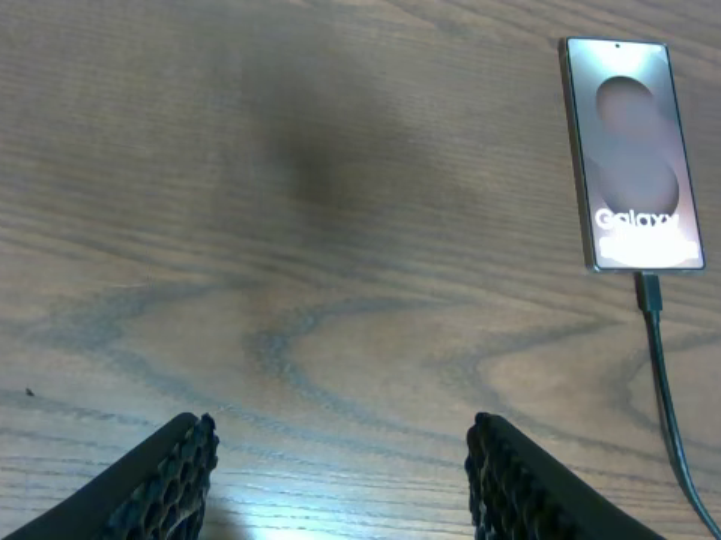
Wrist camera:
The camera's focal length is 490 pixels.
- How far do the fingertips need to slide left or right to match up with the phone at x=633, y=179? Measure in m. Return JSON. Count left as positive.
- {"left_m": -0.19}
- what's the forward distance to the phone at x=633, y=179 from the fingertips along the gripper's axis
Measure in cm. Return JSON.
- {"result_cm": 23}
